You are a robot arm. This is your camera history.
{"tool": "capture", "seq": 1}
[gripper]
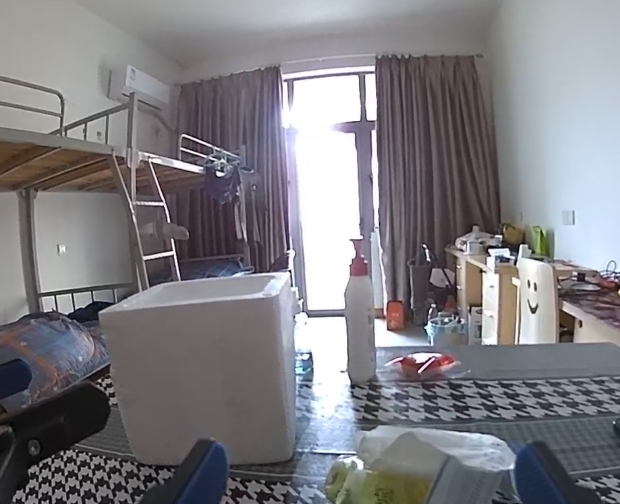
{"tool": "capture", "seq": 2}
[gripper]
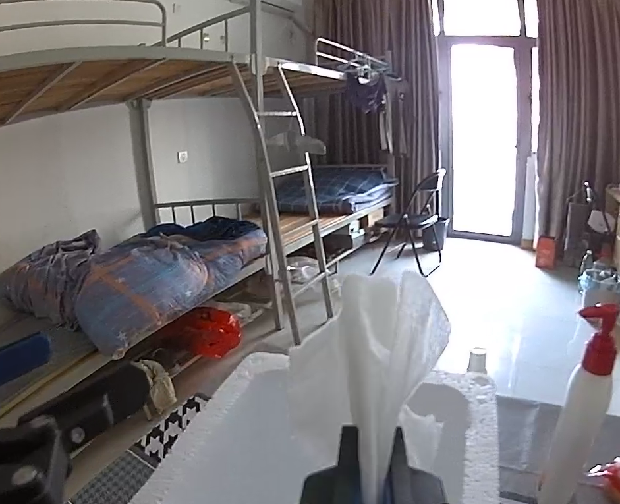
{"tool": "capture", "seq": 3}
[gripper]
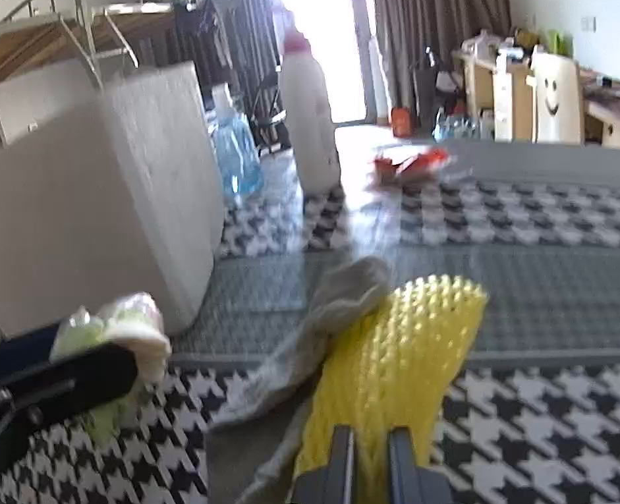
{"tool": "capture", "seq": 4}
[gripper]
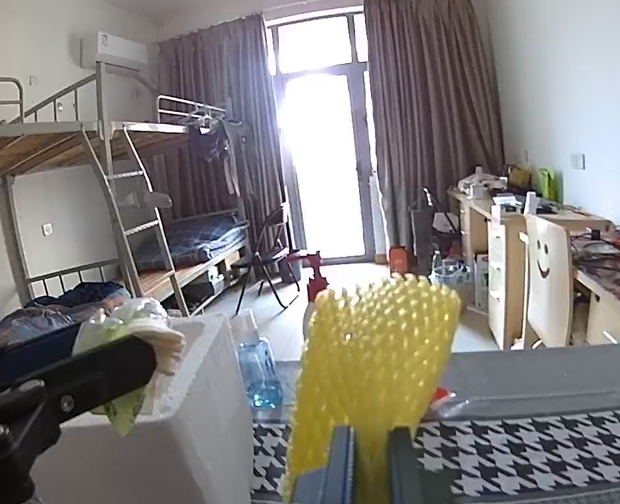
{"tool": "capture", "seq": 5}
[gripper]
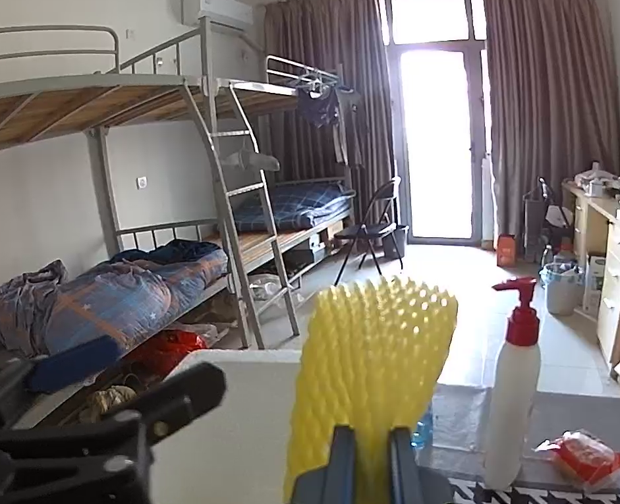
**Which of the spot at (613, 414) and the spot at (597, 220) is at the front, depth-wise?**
spot at (613, 414)

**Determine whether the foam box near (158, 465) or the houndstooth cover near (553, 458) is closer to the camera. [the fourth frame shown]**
foam box

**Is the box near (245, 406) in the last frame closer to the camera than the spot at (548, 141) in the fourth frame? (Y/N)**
Y

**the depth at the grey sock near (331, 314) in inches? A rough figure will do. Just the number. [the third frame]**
6

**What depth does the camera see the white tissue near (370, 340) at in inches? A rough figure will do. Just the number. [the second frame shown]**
5

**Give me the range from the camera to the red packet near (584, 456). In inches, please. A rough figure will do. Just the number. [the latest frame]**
11

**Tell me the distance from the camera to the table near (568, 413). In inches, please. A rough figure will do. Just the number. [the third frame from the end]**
6

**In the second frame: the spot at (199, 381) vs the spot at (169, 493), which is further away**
spot at (199, 381)

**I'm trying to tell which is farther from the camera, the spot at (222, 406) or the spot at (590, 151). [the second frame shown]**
spot at (590, 151)

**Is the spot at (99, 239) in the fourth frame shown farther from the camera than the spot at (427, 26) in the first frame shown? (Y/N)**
N

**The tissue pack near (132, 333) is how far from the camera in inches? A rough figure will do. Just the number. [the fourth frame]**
5

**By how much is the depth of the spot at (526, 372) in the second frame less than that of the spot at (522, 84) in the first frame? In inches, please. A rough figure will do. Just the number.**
42

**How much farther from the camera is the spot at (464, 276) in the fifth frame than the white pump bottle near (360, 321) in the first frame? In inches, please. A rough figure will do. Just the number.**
96

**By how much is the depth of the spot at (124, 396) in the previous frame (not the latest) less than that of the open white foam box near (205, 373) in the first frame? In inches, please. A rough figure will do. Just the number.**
8

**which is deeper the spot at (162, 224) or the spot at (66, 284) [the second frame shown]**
spot at (162, 224)

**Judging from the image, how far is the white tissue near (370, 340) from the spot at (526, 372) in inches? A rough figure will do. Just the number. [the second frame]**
75

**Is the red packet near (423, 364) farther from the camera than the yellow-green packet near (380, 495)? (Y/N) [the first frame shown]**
Y

